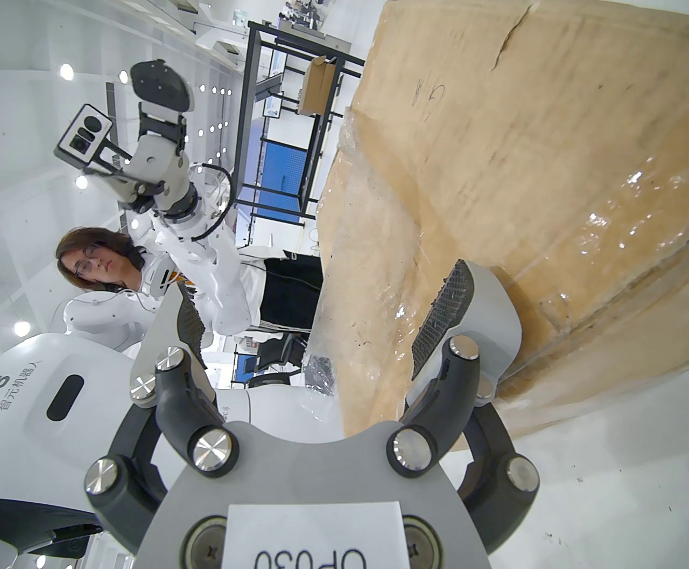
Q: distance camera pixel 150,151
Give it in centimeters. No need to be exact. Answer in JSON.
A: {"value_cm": 26}
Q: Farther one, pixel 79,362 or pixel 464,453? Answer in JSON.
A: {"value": "pixel 79,362"}
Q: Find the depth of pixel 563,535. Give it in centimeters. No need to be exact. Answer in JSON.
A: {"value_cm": 16}
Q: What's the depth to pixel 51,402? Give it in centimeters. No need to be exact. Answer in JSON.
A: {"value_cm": 32}
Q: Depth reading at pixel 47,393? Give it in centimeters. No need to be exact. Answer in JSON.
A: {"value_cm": 32}
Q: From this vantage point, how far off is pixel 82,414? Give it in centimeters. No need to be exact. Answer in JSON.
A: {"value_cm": 33}
